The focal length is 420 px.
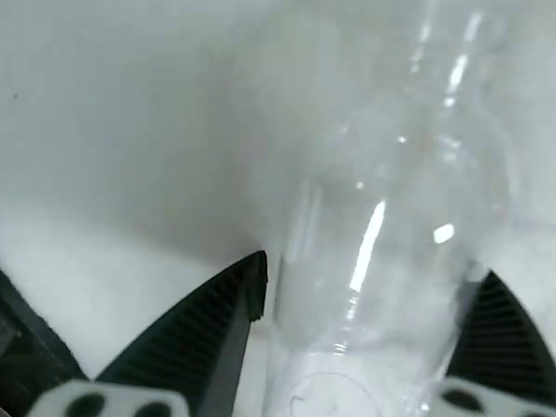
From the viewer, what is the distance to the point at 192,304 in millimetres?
105

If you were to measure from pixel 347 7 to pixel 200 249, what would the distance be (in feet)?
0.267

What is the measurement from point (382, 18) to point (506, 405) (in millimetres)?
82

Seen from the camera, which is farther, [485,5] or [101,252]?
[101,252]

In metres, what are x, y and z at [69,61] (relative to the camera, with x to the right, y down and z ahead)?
(-0.052, -0.037, 0.108)

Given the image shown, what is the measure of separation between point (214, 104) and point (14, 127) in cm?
5.7

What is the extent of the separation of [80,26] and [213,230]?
6.4 centimetres

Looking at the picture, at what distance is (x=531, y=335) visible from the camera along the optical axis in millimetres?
92

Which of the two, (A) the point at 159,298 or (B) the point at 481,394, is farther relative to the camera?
(A) the point at 159,298

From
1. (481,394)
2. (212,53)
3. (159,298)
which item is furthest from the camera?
(159,298)

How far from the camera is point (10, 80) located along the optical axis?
112 millimetres

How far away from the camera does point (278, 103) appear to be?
0.108 metres

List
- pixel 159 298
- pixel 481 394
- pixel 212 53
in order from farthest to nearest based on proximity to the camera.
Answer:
pixel 159 298 > pixel 212 53 > pixel 481 394

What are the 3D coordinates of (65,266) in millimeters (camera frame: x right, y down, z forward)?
(-69, 19, 141)

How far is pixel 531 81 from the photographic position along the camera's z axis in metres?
0.097

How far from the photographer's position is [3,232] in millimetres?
135

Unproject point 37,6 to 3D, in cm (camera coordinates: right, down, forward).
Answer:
(-5.7, -4.8, 10.2)

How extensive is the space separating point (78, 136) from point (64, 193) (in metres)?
0.020

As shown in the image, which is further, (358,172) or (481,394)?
(358,172)

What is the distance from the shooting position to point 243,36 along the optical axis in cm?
10.1

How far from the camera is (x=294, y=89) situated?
106 millimetres

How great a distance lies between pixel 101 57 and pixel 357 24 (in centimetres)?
6.3

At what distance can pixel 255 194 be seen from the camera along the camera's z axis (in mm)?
124
